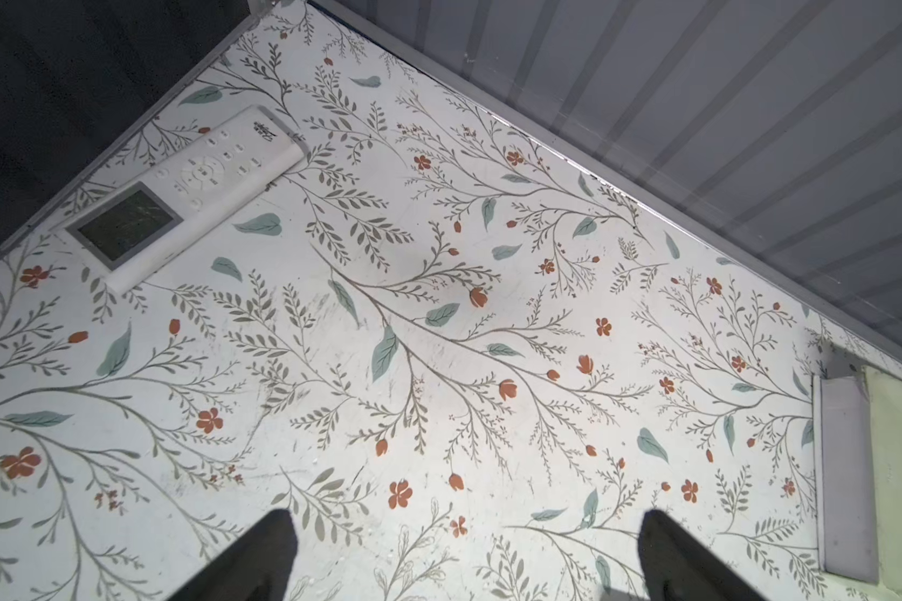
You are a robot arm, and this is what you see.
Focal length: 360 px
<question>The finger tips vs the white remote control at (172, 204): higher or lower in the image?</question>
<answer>Lower</answer>
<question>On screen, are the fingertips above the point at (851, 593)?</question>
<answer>Yes</answer>
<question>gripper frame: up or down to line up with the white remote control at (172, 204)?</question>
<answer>Up</answer>
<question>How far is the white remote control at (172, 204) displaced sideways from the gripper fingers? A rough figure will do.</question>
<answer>197 mm to the left</answer>
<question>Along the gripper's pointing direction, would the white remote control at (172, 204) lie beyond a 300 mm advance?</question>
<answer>No</answer>
